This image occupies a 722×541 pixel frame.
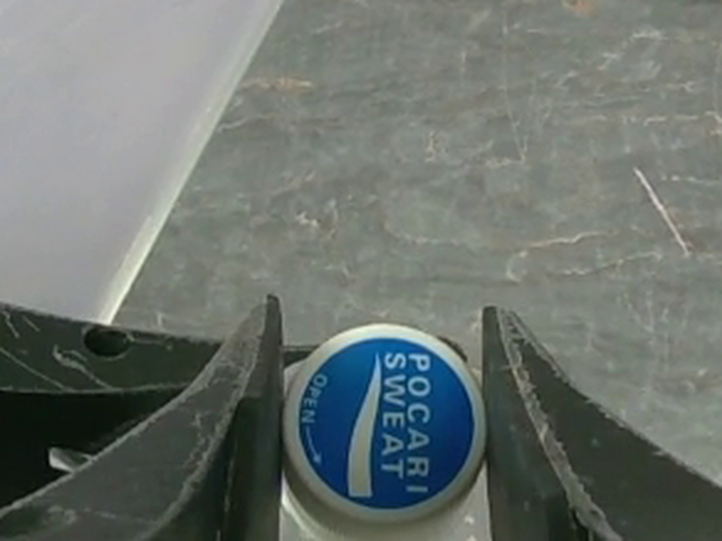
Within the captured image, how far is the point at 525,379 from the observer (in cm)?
11.2

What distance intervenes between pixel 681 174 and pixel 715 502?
52.6 cm

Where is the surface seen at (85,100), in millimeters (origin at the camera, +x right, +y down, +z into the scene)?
(-218, -136, 768)

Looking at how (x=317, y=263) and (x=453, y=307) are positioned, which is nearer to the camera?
(x=453, y=307)

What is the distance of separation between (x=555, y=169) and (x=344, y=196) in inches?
6.22

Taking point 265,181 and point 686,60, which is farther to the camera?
point 265,181

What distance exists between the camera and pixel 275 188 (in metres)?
0.728

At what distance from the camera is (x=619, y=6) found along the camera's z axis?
0.629 meters

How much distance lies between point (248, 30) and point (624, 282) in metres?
0.426

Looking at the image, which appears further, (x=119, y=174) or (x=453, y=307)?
(x=119, y=174)

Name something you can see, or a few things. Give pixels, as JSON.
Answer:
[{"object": "white-and-blue cap", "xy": [384, 428]}]

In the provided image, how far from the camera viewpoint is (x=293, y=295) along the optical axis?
68.5 cm

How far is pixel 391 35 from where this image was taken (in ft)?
2.376

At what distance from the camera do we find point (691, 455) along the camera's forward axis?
0.514 meters

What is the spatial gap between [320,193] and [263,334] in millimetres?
574

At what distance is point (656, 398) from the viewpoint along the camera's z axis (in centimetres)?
53.2

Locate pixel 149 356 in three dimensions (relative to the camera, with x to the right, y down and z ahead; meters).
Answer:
(-0.044, 0.018, 0.205)

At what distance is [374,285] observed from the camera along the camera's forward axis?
0.654m
